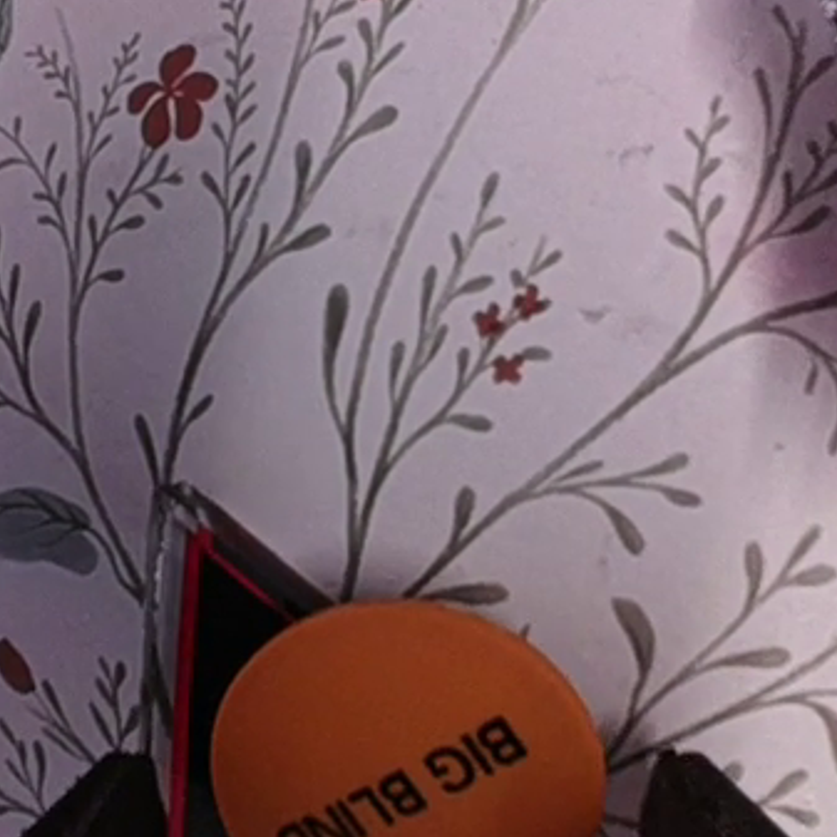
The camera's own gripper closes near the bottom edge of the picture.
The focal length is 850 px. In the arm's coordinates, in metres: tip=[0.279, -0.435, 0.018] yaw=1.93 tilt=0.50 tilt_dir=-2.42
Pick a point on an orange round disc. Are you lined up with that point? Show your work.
Orange round disc: at (411, 766)
Spot straight below the gripper: (403, 797)
Offset right in the image ≈ 0.001 m
Offset up in the image ≈ 0.006 m
Image right, in the arm's axes = (cos(yaw), sin(yaw)) = (cos(1.93), sin(1.93)) = (-0.352, 0.936)
Image up, in the arm's axes = (-sin(yaw), cos(yaw)) = (-0.936, -0.352)
Move = offset right × image right + offset up × image up = 0.001 × (-0.352, 0.936) + 0.006 × (-0.936, -0.352) = (-0.006, -0.001) m
Target = tip + move = (0.279, -0.435) + (-0.006, -0.001) = (0.273, -0.436) m
Distance to move = √((-0.006)² + (-0.001)²) = 0.006 m
Lined up (within 0.02 m)? 0.006 < 0.02, so yes
